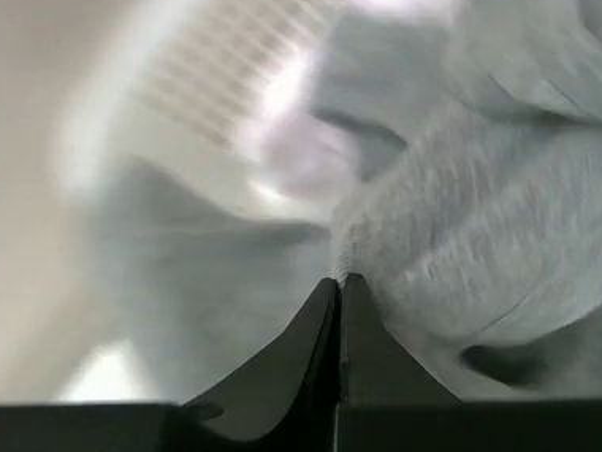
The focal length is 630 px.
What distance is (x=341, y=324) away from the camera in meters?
0.114

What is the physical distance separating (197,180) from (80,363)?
0.701 feet

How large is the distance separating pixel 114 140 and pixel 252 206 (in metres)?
0.083

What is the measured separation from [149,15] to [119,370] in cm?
25.9

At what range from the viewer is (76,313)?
0.453 meters

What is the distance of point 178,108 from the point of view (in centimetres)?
33.6

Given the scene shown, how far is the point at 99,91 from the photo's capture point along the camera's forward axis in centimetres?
33.0

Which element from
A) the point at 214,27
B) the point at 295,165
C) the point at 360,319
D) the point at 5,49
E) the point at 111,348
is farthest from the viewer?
the point at 111,348

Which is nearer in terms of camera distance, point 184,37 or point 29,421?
point 29,421

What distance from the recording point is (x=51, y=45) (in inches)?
11.72

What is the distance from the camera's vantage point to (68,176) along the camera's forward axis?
0.359m

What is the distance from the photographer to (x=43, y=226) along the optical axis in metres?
0.377

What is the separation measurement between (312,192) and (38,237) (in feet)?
0.543

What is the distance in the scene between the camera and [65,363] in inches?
19.01

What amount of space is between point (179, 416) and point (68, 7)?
292 millimetres

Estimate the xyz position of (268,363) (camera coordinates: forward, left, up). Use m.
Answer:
(0.095, 0.005, -0.021)

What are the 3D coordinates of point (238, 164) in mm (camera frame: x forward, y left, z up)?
(361, 35, 35)

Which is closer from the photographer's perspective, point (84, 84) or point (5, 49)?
point (5, 49)

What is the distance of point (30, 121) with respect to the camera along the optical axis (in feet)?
1.058

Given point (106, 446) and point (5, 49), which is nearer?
point (106, 446)

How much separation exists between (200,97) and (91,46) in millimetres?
58

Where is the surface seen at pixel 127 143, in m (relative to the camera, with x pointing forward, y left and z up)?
(0.342, 0.092, 0.044)

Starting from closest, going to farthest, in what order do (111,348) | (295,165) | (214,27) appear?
(214,27) < (295,165) < (111,348)
